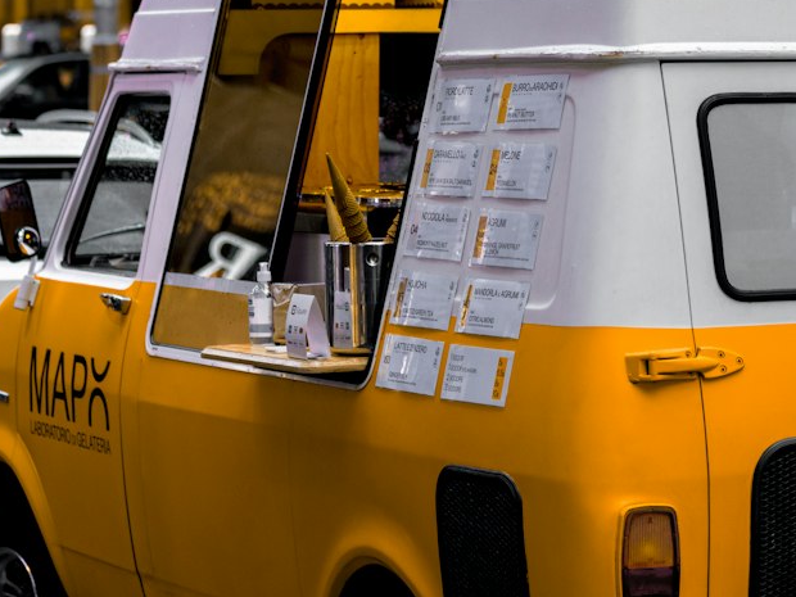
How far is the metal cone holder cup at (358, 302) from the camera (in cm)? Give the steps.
Edges: (351, 241), (355, 352)
Actual size ≈ 26.7 cm
Size in the image = √((355 − 351)² + (352 − 241)²) = 111 px
Focal length ≈ 2880 px
Depth = focal length × actual size ÷ size in the image = 2880 × 26.7 ÷ 111 = 692.8 cm
